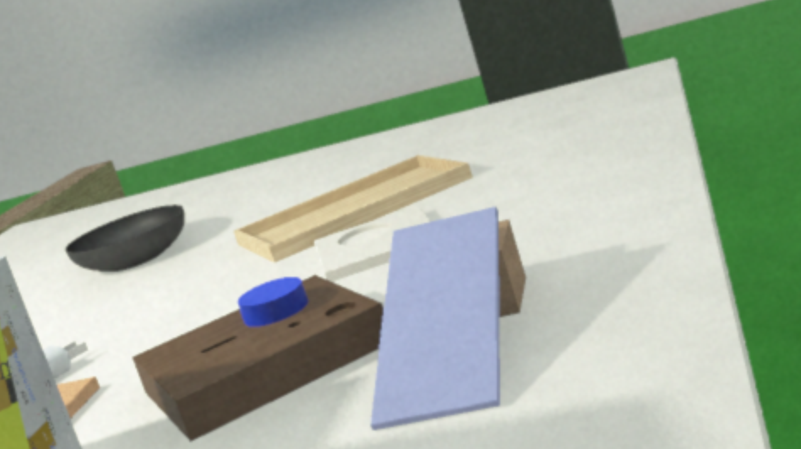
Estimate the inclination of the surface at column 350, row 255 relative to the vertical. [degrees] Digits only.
88

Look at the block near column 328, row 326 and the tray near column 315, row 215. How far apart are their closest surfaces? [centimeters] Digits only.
14.9

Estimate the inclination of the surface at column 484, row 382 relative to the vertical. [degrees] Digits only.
70

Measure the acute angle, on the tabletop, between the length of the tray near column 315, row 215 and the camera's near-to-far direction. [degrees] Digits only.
68

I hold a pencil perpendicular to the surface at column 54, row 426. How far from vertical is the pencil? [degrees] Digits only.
90

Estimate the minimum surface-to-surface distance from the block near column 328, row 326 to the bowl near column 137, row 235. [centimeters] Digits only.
28.4

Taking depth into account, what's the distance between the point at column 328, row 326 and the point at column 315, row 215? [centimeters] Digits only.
34.4

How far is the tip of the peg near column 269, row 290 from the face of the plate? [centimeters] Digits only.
1.3

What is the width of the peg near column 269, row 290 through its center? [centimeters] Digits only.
4.0

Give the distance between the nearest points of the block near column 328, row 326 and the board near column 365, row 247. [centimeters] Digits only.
5.1

